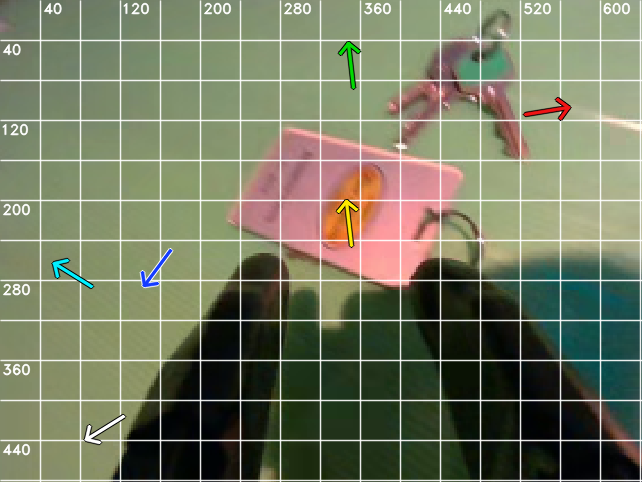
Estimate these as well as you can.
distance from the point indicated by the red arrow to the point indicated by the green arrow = 9.6cm
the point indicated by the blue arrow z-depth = 16.9cm
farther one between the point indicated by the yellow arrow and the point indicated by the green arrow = the point indicated by the green arrow
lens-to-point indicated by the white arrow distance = 15.0cm
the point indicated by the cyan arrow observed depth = 19.2cm
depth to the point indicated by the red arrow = 13.7cm
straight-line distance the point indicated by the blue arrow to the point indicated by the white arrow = 5.9cm
